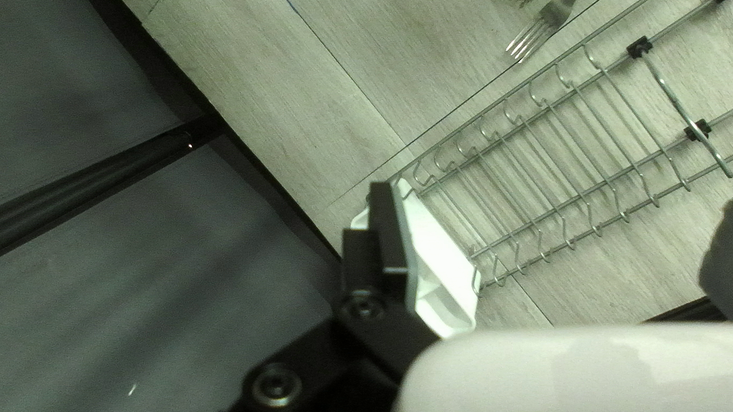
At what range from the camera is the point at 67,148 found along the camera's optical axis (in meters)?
0.56

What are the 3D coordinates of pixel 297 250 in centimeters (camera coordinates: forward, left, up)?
(70.5, 8.9, -5.7)

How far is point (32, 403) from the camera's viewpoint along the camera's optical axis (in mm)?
401

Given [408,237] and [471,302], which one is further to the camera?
[471,302]

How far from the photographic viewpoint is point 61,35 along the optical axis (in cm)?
62.5

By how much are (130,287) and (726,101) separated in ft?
1.84

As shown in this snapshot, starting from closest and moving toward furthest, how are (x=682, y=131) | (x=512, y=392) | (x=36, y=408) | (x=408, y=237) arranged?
(x=512, y=392)
(x=408, y=237)
(x=36, y=408)
(x=682, y=131)

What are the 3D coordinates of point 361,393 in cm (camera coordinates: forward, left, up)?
(10.5, 0.1, -3.6)

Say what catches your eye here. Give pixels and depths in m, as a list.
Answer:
- white holder (442, 269): 0.549 m

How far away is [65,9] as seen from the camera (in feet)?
2.12

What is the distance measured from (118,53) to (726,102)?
0.66 metres

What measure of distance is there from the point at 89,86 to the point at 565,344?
668 millimetres

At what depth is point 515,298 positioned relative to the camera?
2.060 ft

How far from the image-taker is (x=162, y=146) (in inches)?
25.90

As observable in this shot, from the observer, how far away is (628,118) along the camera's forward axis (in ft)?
1.70

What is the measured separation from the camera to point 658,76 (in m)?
0.50

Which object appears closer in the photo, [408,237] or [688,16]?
[408,237]

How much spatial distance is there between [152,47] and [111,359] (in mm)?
407
